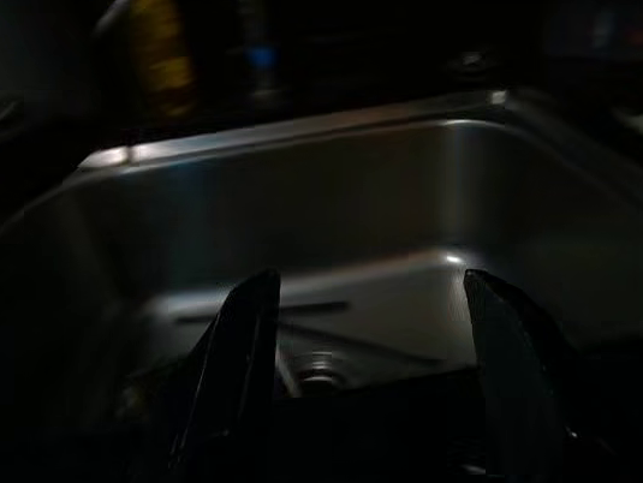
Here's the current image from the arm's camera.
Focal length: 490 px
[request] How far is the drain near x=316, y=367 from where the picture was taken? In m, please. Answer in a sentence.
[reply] From the lens, the drain near x=316, y=367 is about 0.50 m away.
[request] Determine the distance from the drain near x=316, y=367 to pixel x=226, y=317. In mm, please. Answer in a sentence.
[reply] The straight-line distance between the drain near x=316, y=367 and pixel x=226, y=317 is 421 mm.
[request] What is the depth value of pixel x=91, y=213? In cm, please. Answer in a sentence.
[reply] Pixel x=91, y=213 appears at a camera distance of 50 cm.
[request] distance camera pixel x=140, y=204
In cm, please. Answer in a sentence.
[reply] The depth of pixel x=140, y=204 is 51 cm.
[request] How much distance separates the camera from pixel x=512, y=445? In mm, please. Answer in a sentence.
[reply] The camera is separated from pixel x=512, y=445 by 83 mm.
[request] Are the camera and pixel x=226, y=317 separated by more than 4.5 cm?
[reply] Yep
